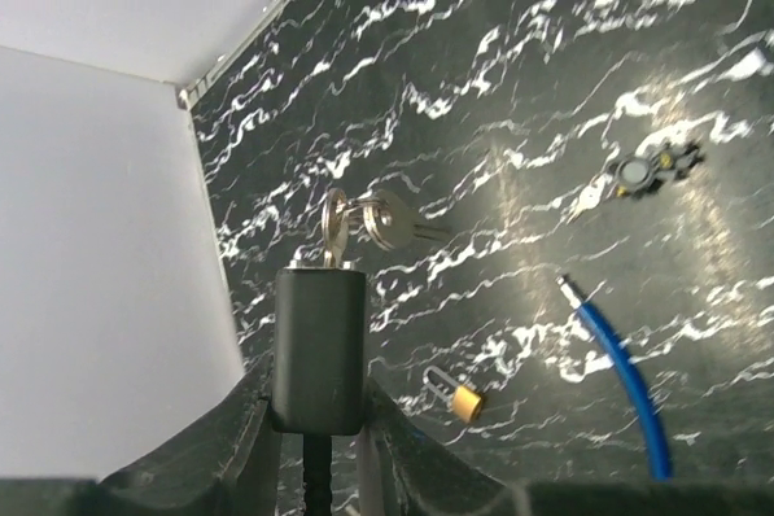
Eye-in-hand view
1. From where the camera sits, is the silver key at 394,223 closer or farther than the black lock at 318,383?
farther
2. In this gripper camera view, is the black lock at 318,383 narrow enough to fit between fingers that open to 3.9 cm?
yes
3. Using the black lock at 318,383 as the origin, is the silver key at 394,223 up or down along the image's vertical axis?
up
